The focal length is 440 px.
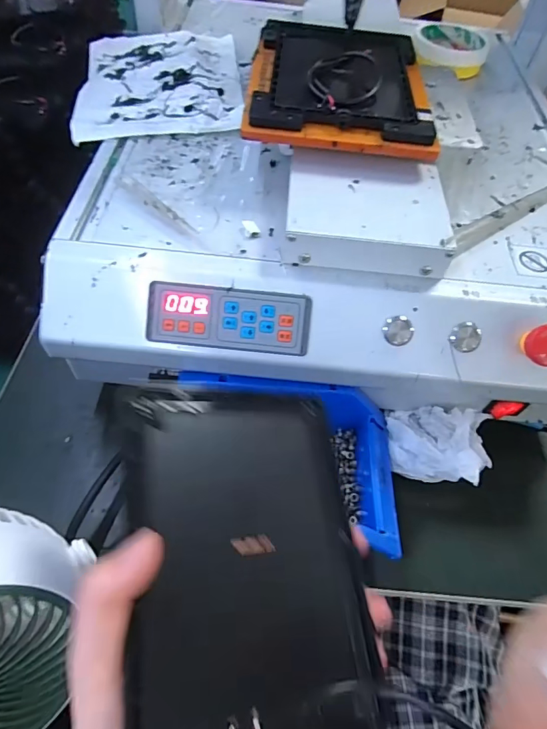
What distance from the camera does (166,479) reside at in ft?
0.674

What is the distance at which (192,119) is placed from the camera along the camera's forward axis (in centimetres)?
41.7

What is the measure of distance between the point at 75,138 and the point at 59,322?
0.655ft

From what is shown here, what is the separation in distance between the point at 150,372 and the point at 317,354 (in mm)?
142

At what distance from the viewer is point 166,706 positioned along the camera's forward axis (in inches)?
6.36

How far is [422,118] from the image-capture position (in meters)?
0.347

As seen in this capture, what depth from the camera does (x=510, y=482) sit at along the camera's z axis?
0.402 meters

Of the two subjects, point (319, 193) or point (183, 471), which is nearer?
point (183, 471)

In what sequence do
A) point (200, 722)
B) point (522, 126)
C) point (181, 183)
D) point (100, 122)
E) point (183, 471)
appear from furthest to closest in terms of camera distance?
point (522, 126), point (100, 122), point (181, 183), point (183, 471), point (200, 722)

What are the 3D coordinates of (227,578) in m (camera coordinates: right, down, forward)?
(-0.021, 0.097, 0.200)

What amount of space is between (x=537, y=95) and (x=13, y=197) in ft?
1.992

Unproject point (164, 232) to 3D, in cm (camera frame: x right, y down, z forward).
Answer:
(-8.2, -9.9, 33.2)

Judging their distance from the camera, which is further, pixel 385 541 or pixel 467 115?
pixel 467 115

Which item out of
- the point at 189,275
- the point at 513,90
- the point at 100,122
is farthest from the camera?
the point at 513,90

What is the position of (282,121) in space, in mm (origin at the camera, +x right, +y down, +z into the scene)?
(7, -184, 334)

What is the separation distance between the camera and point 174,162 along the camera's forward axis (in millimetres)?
387

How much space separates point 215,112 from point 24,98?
29.3 centimetres

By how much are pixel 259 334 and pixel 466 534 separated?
25.6cm

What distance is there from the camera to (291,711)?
182 millimetres

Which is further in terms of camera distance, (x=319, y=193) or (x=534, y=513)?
(x=534, y=513)

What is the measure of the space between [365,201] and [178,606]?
0.940 feet

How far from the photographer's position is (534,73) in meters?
0.567

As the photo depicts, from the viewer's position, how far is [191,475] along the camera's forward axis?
0.213 m
